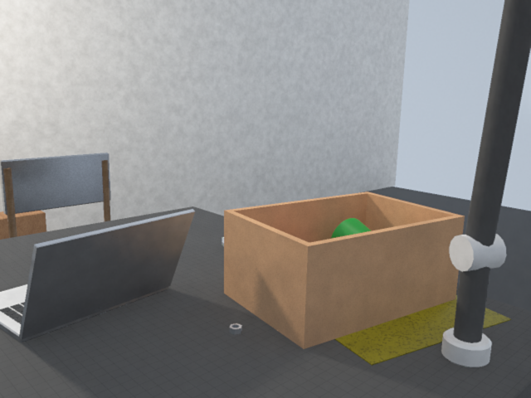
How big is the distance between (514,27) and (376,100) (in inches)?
201.56

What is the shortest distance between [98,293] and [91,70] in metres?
2.903

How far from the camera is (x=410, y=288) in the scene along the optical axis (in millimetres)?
923

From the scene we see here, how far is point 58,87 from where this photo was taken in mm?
3316

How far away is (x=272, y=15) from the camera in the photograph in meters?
4.415

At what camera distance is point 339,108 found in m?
5.224

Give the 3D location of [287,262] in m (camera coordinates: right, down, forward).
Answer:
(0.035, 0.102, 0.817)

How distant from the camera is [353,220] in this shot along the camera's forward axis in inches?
41.68

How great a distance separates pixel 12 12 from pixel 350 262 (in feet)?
9.980

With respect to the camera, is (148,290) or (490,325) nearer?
(490,325)

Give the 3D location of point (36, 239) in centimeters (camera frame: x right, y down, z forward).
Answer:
(-60.5, 10.6, 134.3)

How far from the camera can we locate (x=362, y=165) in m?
5.646

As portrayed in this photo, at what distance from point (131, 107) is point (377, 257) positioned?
314.7cm

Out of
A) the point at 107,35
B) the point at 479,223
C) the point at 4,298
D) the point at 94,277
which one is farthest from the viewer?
the point at 107,35

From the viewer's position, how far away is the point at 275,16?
4435 mm

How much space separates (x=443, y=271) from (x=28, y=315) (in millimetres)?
730

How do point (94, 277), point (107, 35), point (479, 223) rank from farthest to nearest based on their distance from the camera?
1. point (107, 35)
2. point (94, 277)
3. point (479, 223)

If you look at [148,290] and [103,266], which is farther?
[148,290]

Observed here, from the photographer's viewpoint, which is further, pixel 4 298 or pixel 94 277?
pixel 4 298

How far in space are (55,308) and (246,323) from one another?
31.5cm

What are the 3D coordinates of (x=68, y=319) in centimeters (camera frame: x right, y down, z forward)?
(-33.3, 20.4, 85.9)

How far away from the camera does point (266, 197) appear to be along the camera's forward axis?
4749mm

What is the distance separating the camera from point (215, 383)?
0.709m
